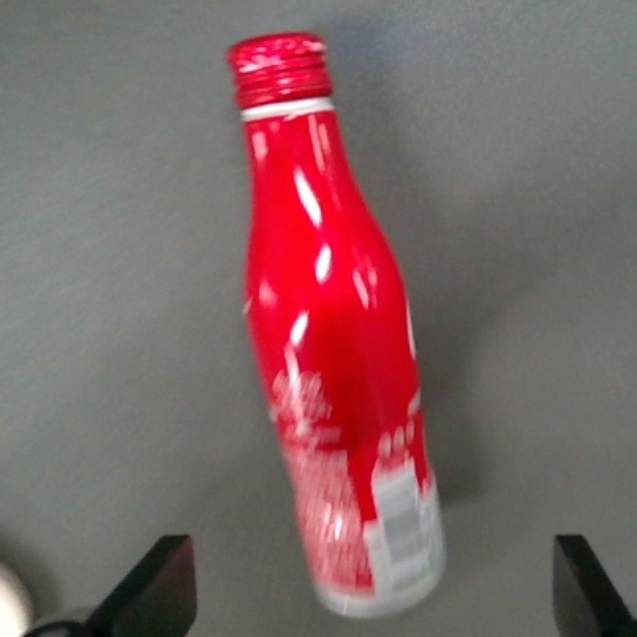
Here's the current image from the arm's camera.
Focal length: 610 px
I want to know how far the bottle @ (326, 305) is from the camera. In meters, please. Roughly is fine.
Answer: 0.17 m, roughly.
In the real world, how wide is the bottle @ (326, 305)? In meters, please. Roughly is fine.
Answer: Around 0.05 m, I'd say.
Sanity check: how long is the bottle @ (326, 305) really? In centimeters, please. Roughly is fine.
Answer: Maybe 17 cm.
